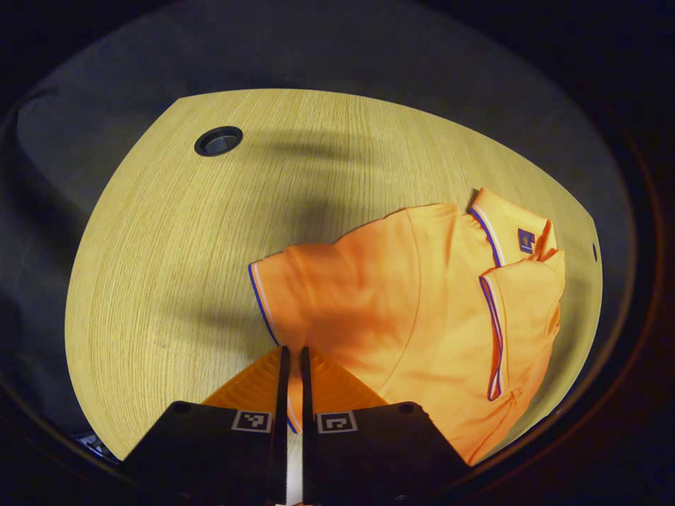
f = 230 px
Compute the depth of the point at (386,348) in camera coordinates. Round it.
~15 centimeters.
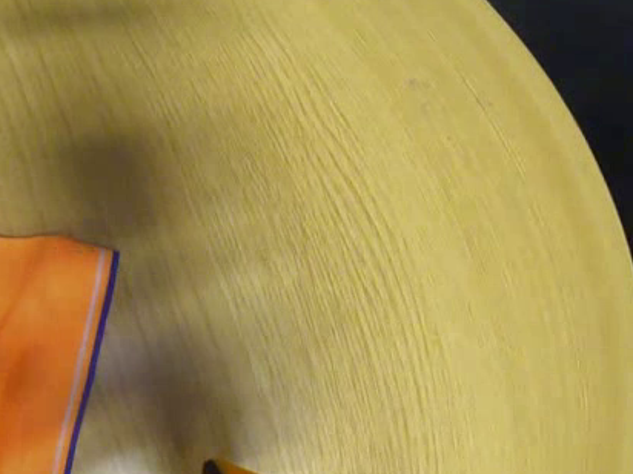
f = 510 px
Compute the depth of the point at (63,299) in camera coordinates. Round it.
~14 centimeters.
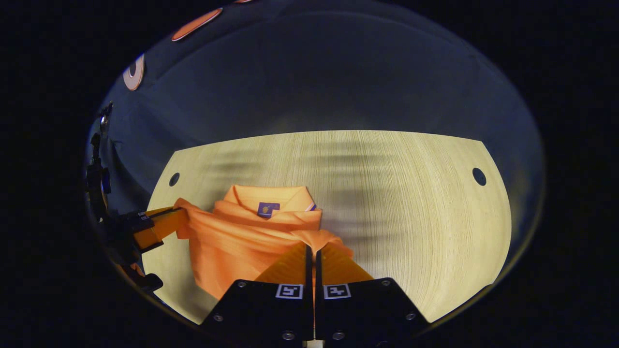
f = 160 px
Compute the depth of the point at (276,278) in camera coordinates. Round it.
~8 centimeters.
